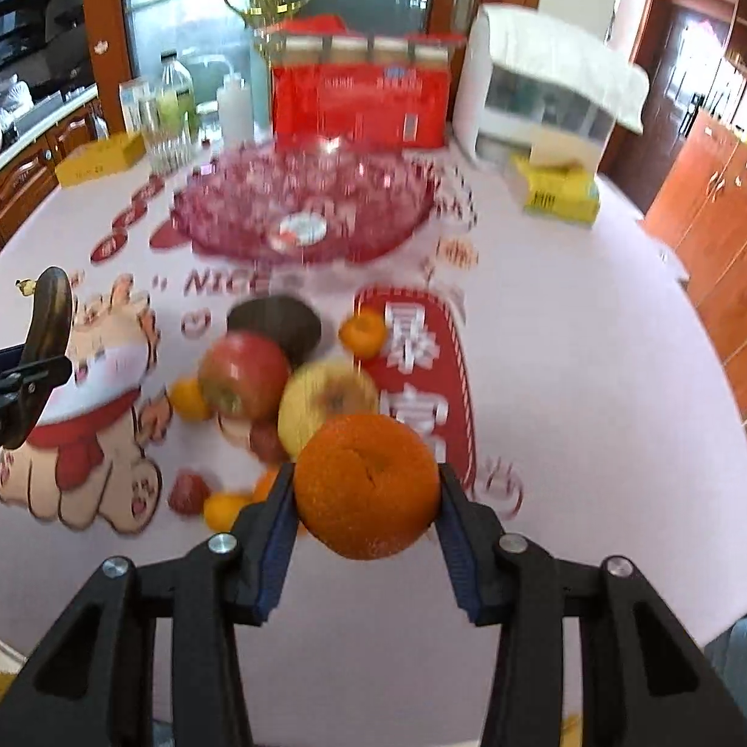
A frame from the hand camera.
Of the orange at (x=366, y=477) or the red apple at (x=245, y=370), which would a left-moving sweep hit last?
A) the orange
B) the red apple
B
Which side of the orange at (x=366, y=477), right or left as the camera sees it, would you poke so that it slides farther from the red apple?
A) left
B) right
A
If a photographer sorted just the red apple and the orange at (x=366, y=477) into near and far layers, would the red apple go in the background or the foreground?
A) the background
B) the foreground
A
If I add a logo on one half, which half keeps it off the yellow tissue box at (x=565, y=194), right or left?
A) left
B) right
A
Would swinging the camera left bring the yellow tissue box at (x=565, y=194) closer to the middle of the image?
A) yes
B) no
B
